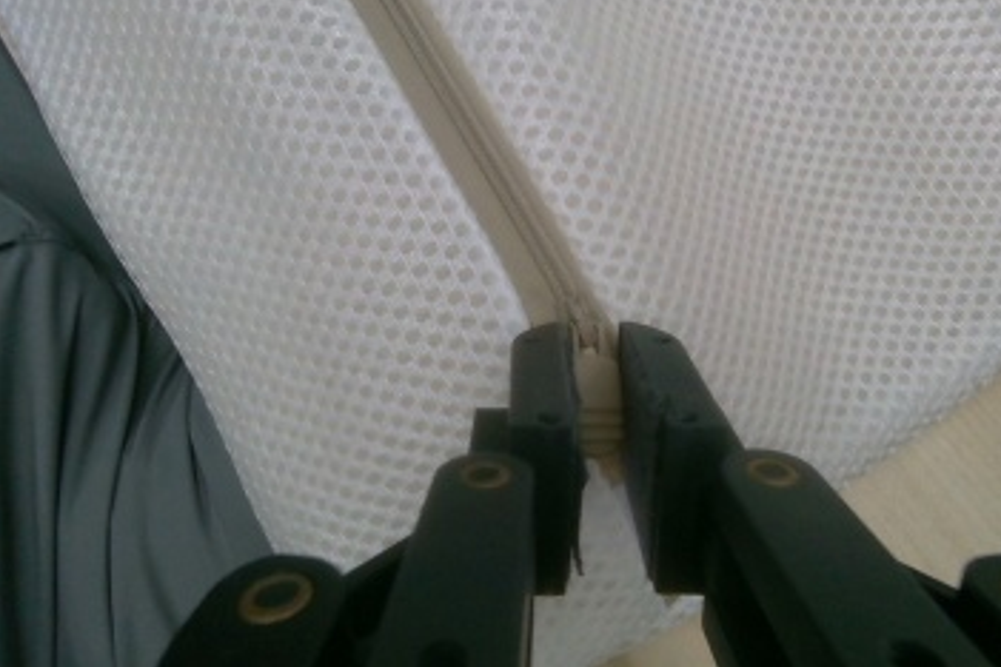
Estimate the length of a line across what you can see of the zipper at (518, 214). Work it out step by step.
Actual size ≈ 1.1 cm
Edges: (485, 233), (543, 202)
Size in the image = √((543 - 485)² + (233 - 202)²) = 66 px
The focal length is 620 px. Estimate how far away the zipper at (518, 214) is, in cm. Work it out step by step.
Distance = focal length · actual size / size in the image = 620 · 1.1 / 66 = 10.3 cm
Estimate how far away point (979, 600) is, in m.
0.055
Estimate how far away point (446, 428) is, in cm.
9.6
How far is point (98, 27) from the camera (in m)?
0.120
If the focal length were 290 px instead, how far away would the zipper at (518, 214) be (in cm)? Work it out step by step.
Distance = focal length · actual size / size in the image = 290 · 1.1 / 66 = 4.8 cm
